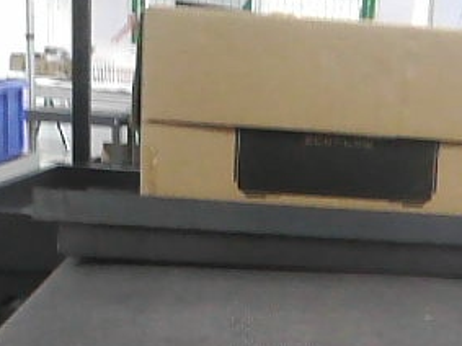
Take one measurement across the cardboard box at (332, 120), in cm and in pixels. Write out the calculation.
Actual size ~ 20.5 cm
Opposite edges: (326, 206), (339, 23)
Size in pixels = sqrt((339 - 326)**2 + (206 - 23)**2) = 183 px
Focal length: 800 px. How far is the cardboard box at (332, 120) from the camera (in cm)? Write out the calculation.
Distance = focal length * actual size / size in pixels = 800 * 20.5 / 183 = 89.6 cm
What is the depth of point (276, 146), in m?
0.920
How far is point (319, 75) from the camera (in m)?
0.905
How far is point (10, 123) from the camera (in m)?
1.626
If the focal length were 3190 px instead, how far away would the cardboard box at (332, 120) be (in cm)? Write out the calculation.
Distance = focal length * actual size / size in pixels = 3190 * 20.5 / 183 = 357.3 cm
